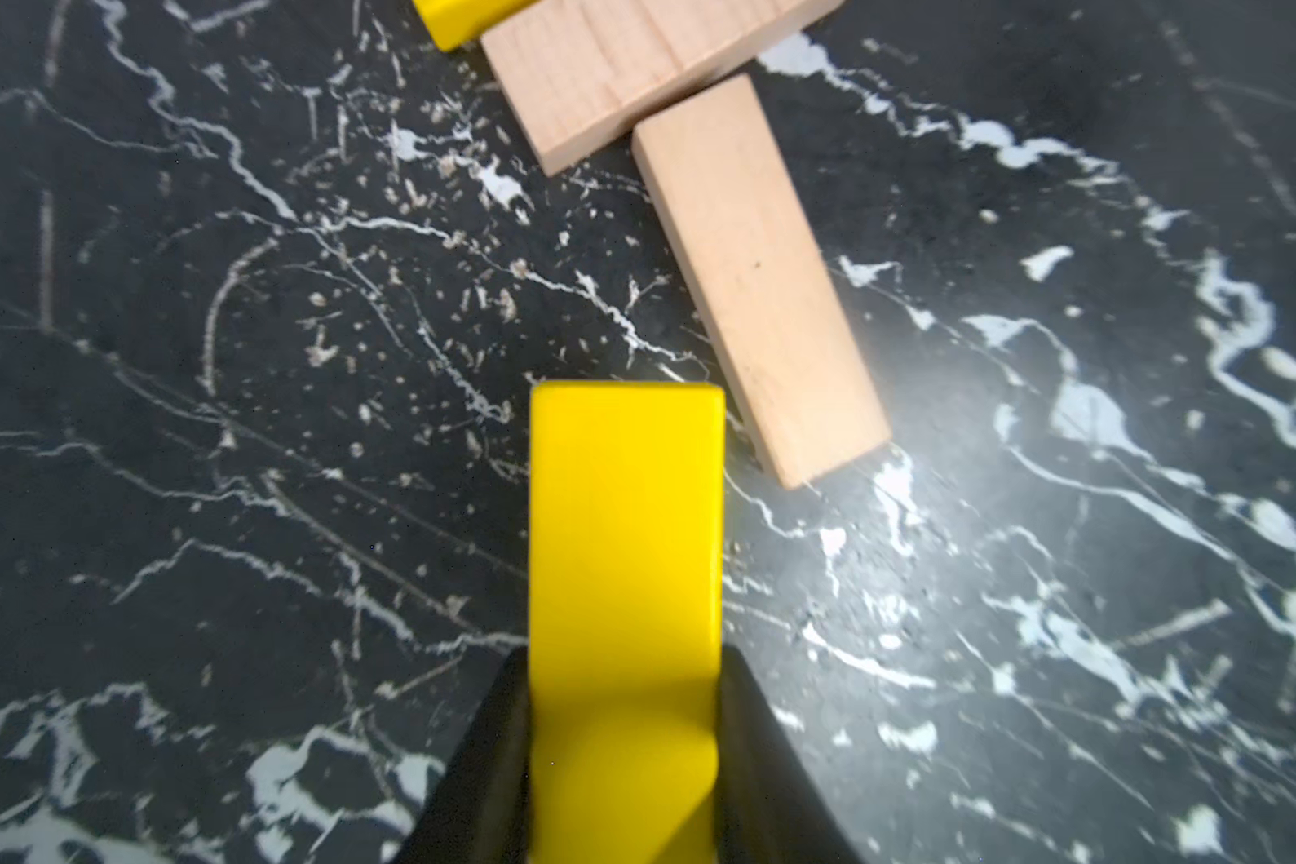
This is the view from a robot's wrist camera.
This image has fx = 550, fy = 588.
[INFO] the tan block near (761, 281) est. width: 2.7 cm
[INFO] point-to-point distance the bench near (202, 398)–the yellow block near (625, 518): 10.2 cm
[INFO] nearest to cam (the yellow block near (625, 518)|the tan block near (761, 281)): the yellow block
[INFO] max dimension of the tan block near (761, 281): 7.5 cm
